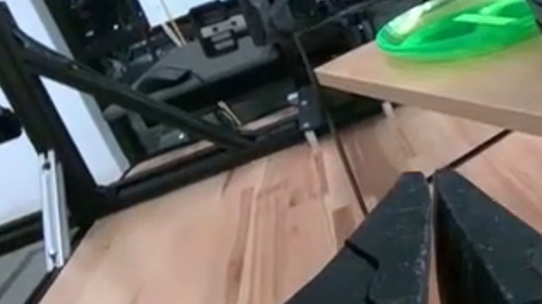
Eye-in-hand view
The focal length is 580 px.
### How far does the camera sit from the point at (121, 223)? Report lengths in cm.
About 77.4 centimeters.

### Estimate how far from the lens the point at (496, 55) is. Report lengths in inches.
About 12.5 inches.

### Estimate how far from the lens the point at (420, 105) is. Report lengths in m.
About 0.323 meters.

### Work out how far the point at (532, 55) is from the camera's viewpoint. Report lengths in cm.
About 29.4 centimeters.

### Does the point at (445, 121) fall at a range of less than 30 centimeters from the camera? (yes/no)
No.

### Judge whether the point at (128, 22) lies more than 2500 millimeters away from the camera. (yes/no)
Yes.

